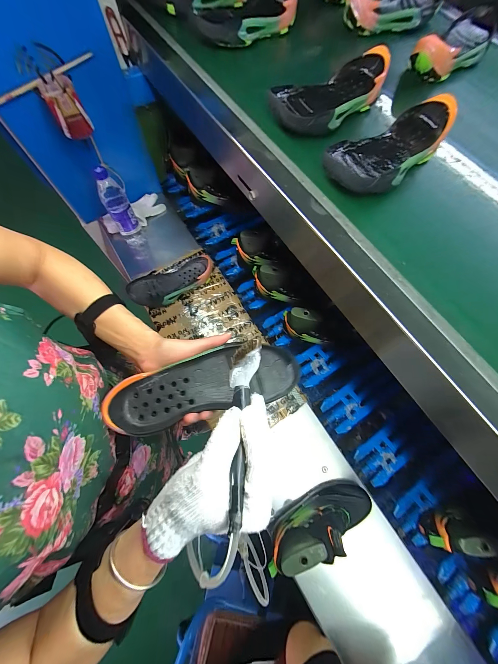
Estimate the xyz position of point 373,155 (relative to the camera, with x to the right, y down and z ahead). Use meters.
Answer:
(0.194, -0.275, 0.381)

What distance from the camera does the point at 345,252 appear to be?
0.33 meters

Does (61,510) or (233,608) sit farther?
(233,608)

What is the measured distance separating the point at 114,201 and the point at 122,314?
472 millimetres

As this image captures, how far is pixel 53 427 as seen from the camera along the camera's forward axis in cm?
19.6

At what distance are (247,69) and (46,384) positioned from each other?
719 millimetres

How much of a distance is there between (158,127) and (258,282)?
1.868ft

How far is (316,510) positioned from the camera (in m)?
0.50

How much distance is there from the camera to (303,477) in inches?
23.01

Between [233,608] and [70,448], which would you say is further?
[233,608]

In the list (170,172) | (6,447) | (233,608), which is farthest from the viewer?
(170,172)

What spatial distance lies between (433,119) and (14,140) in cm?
90.5

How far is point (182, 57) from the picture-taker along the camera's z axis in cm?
48.9

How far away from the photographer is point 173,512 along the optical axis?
0.687ft

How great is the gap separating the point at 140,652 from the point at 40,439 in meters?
1.79

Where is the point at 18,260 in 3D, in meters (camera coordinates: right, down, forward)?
(-0.288, -0.089, 0.305)

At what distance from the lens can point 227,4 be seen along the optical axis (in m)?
0.55

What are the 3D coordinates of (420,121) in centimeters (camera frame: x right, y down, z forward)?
(27.7, -34.0, 39.6)

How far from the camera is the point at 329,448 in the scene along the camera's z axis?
59.8 cm

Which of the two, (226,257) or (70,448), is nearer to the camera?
(70,448)

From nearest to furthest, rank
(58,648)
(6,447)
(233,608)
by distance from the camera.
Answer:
(6,447)
(58,648)
(233,608)

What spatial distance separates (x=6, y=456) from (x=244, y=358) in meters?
0.19

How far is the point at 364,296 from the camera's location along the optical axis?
691mm
